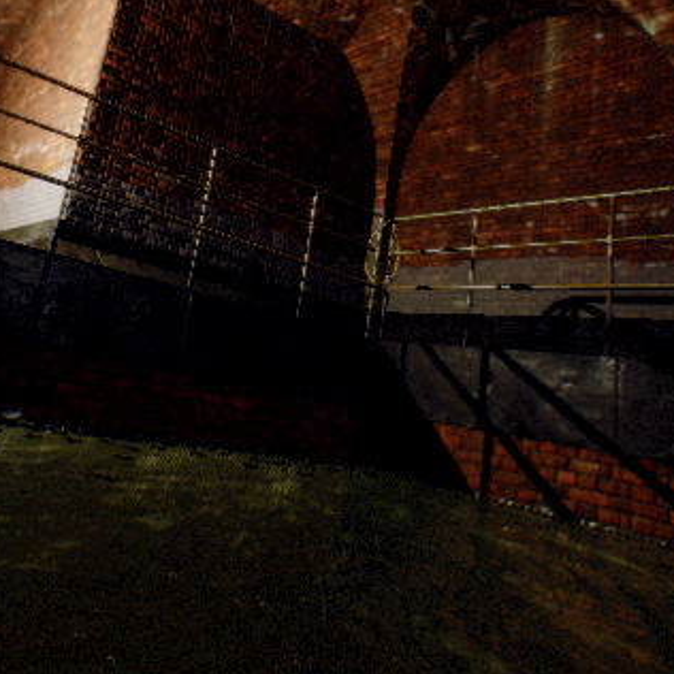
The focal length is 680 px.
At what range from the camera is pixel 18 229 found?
25.2ft

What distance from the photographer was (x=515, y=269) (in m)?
8.96

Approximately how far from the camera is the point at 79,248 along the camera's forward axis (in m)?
6.90

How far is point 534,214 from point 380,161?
103 inches

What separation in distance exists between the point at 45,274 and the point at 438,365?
3640 millimetres

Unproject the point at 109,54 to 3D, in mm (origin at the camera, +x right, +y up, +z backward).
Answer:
(-2649, 3301, -7244)

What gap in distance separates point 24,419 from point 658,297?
20.9ft

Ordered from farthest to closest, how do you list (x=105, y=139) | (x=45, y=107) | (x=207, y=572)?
(x=45, y=107) → (x=105, y=139) → (x=207, y=572)

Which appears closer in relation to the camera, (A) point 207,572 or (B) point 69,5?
(A) point 207,572

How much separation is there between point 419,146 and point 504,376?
5236 mm

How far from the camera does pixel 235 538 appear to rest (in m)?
6.12

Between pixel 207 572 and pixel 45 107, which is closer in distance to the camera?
pixel 207 572

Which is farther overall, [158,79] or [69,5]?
[69,5]

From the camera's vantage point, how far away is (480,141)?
9.57 metres

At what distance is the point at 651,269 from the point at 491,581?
3790mm

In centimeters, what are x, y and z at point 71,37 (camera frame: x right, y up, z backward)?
(-353, 398, -814)

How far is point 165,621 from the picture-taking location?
568cm

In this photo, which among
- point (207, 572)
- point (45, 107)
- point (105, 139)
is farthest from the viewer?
point (45, 107)

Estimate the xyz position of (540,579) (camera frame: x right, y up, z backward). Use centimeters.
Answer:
(144, -170, -587)

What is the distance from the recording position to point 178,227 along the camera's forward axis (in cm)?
807

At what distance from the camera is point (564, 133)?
28.6ft

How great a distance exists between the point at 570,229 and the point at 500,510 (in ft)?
12.6

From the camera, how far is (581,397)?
5735 millimetres
